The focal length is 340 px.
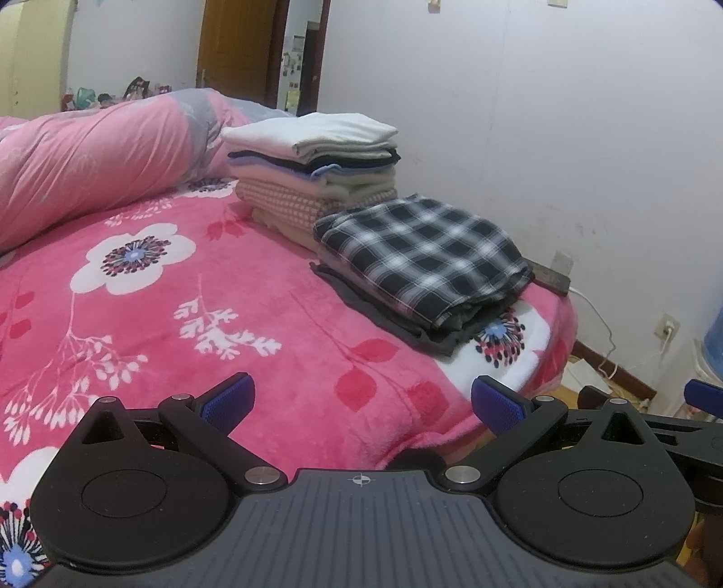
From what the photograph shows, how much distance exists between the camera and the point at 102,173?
0.537 m

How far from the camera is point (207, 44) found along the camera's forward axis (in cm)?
169.4

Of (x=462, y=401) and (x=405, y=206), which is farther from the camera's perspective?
(x=405, y=206)

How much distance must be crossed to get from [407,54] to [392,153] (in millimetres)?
1282

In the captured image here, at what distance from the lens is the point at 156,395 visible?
26.4cm

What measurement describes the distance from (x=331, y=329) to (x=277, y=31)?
314.6 cm

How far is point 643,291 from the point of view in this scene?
0.946 meters

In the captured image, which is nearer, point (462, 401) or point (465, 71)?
point (462, 401)

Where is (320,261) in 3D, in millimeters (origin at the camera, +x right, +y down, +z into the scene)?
(-66, -53, 503)

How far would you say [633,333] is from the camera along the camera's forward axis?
1.007m

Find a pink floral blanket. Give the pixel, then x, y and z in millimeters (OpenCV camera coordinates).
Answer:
(181, 294), at (-254, -2, 418)

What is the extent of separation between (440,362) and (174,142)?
79.4 cm

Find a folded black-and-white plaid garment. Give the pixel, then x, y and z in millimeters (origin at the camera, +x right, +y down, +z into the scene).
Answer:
(425,253), at (83, -57, 448)

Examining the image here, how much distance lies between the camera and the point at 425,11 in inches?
48.03

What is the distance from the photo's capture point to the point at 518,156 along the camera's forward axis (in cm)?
119.1

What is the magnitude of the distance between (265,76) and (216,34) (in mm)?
737

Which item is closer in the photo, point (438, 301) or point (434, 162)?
point (438, 301)

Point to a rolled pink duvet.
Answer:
(82, 163)

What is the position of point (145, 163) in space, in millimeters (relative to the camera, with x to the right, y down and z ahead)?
(-522, -316, 632)

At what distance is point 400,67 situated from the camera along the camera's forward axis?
57.82 inches
